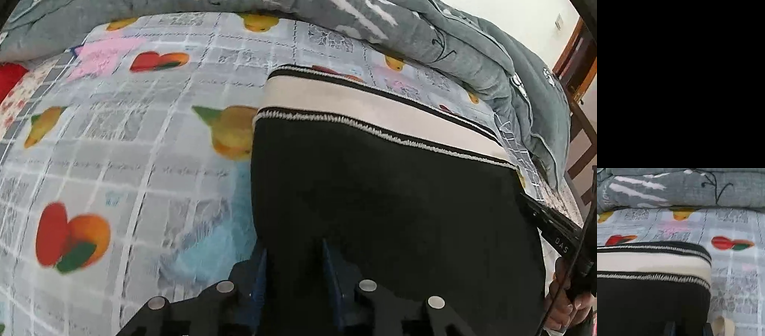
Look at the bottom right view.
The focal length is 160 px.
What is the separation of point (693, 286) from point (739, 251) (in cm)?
15.9

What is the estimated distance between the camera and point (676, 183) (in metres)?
0.349

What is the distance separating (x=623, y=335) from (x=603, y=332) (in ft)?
0.072

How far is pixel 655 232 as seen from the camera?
35.0cm

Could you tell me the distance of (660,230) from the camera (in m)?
0.354

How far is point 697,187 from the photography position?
34.0 centimetres

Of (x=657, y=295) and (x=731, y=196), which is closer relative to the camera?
(x=657, y=295)

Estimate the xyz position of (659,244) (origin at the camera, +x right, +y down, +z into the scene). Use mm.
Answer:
(-24, -9, 178)

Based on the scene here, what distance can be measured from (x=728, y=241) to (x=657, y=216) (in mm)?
196

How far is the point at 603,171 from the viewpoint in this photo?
465 millimetres

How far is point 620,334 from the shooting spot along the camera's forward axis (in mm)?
111

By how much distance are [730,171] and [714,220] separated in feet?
0.404

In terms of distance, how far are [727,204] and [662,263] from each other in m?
0.267

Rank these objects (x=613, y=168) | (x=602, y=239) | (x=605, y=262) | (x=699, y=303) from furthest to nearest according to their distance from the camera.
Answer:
1. (x=613, y=168)
2. (x=602, y=239)
3. (x=605, y=262)
4. (x=699, y=303)

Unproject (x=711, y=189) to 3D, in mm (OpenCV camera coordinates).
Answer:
(65, -143, 333)

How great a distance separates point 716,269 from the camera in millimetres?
230

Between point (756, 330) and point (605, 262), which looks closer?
point (756, 330)

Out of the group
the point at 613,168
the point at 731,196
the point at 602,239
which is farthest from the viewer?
the point at 613,168

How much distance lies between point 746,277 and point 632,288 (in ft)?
0.505

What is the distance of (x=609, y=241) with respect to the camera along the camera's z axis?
356 millimetres

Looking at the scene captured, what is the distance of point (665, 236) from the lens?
332 mm

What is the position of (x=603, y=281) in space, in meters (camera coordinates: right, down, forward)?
(-0.084, 0.028, 0.155)

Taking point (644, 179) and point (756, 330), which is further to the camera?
point (644, 179)
